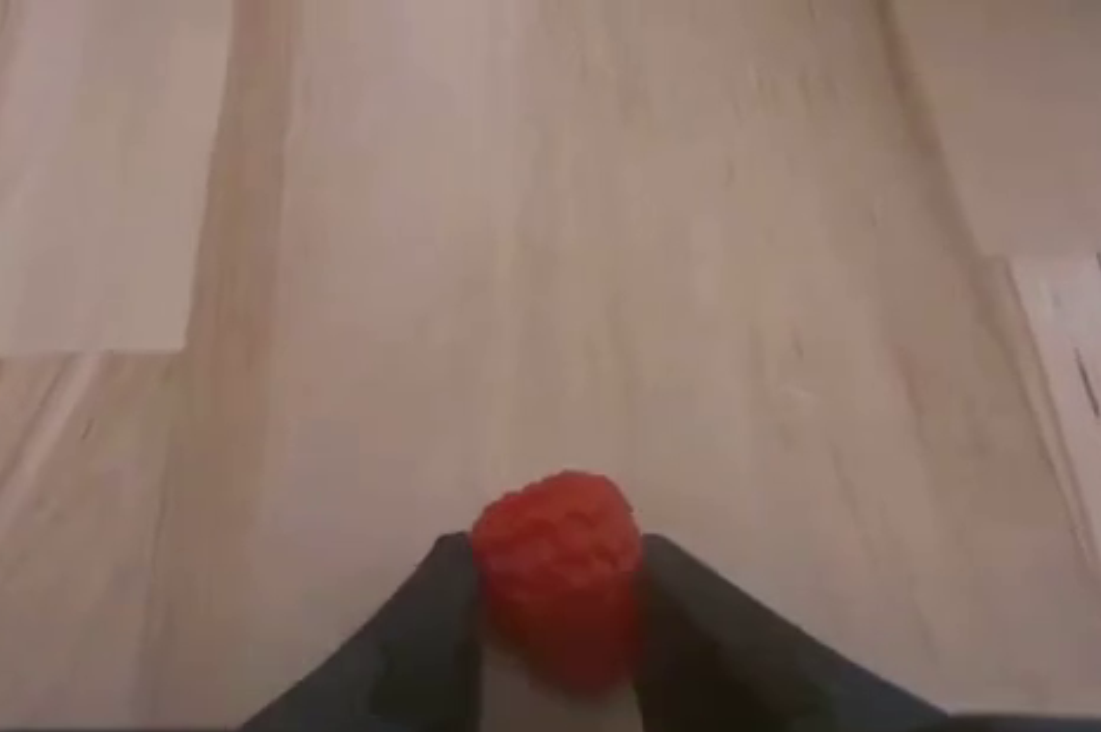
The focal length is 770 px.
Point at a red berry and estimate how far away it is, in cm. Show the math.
Position in the image: (558, 563)
Edges: (545, 479), (583, 695)
Apparent size = √((583 − 545)² + (695 − 479)²) = 219 px
Actual size ≈ 2.9 cm
Depth = focal length × actual size / apparent size = 770 × 2.9 / 219 = 10.2 cm
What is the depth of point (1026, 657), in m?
0.106
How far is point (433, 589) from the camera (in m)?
0.086
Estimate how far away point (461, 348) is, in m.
0.128
